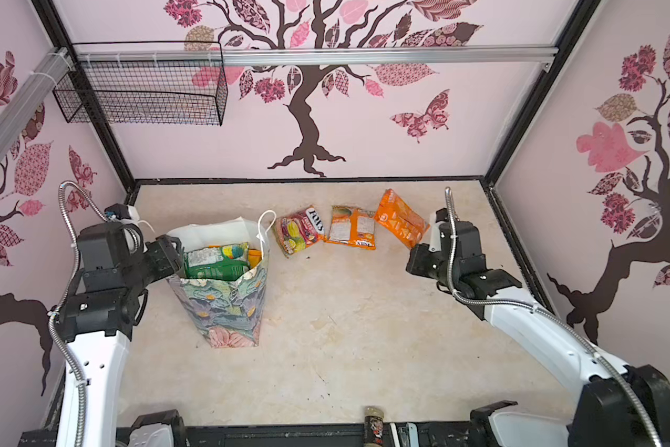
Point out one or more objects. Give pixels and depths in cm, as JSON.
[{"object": "black wire basket", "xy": [127, 81], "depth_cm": 96.1}]
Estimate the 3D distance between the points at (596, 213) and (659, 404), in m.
0.553
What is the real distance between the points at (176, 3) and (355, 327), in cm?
85.5
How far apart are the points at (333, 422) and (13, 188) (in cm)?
80.6
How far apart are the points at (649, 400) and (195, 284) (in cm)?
65.5
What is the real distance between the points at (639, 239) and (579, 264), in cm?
12.1
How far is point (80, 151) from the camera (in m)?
0.978
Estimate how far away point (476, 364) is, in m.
0.869
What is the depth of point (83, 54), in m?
0.925
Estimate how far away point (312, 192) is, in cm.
121.3
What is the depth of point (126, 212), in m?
0.650
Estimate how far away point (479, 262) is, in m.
0.661
